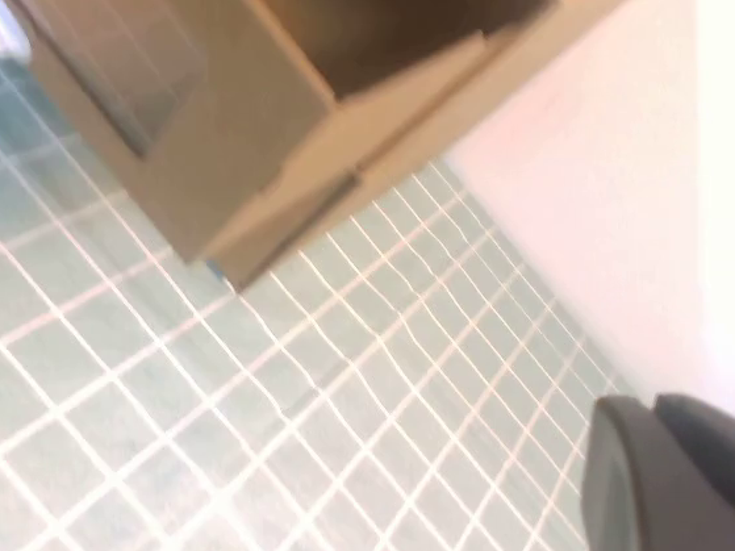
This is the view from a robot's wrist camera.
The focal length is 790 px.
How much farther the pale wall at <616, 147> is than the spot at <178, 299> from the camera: 21.3 cm.
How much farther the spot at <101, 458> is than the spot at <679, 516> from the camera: 33.9 cm.
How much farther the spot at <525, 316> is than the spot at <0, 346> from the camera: 33.8 cm.
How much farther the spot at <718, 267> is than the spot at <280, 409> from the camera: 20.6 cm.
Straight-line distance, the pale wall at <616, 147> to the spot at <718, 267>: 13.9 cm.
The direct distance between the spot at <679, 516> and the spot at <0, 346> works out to 40.4 cm.
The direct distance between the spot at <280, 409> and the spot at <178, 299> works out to 9.7 cm.
